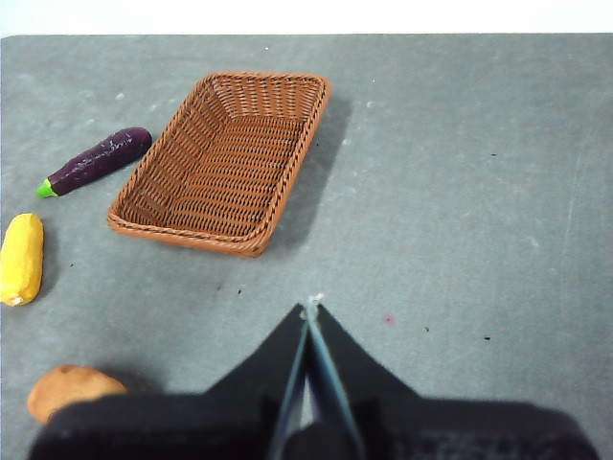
pixel of the basket = x=224, y=158
the eggplant camera distance (centimetres) = 58.1
